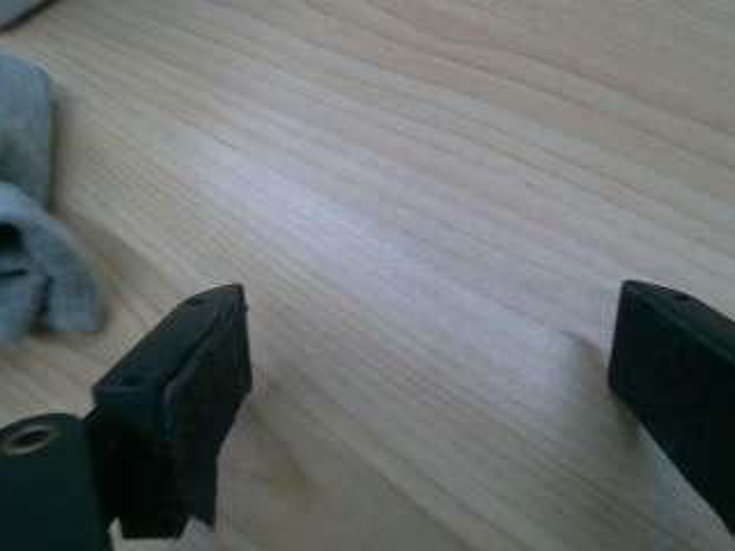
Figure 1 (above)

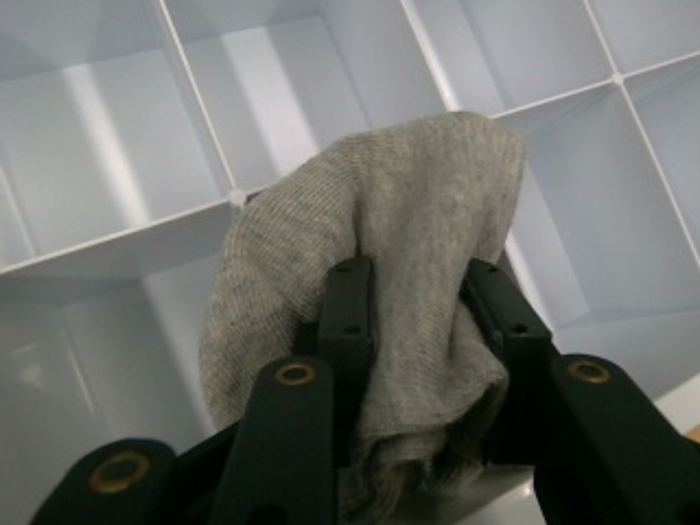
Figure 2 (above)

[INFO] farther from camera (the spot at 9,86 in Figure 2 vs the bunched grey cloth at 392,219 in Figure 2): spot at 9,86 in Figure 2
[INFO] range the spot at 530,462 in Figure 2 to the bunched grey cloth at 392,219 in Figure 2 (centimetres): 4.6
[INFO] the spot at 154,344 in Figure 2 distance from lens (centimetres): 15.0
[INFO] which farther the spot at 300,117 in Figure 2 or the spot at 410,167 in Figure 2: spot at 300,117 in Figure 2
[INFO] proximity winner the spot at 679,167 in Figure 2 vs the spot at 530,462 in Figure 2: spot at 530,462 in Figure 2
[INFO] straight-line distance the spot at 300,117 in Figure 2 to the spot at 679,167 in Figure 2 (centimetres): 15.4
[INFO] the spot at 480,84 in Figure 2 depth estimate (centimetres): 18.8
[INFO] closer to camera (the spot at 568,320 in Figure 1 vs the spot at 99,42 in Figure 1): spot at 568,320 in Figure 1
